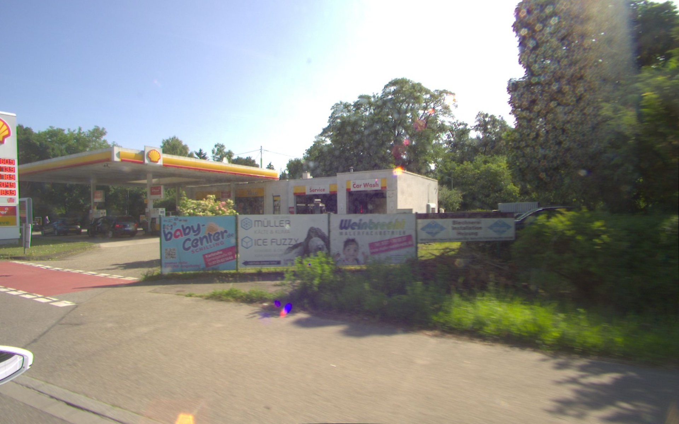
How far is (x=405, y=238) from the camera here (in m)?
9.80

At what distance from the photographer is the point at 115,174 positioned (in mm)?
28965

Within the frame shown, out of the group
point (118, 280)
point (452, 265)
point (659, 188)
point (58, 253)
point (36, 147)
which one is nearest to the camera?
point (452, 265)

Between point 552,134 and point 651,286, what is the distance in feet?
25.2

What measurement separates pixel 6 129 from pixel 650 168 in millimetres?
27115

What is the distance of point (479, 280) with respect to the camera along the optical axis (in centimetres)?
606

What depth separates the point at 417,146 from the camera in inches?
2077

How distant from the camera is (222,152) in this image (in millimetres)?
50804

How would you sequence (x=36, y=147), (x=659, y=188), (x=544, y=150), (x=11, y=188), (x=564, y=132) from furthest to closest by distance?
(x=36, y=147)
(x=11, y=188)
(x=544, y=150)
(x=564, y=132)
(x=659, y=188)

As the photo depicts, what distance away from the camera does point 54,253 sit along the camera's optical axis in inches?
613

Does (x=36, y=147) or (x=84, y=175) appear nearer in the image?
(x=84, y=175)

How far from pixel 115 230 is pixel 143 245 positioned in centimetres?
745

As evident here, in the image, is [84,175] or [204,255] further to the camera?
[84,175]

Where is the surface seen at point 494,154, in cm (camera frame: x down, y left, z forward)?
(-1375, -3463, 7787)

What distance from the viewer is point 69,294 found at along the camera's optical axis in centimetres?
703

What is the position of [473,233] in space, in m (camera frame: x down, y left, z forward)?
(0.41, -3.84, 9.98)

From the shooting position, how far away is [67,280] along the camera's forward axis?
8775 mm

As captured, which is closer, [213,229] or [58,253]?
[213,229]

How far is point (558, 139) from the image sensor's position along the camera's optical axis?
11.2m

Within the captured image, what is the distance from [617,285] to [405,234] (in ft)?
16.9

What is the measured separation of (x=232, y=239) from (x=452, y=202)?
1746 inches

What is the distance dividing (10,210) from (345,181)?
20684 millimetres

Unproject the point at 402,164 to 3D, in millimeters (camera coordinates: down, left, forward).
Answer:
(-8035, -9595, 53355)
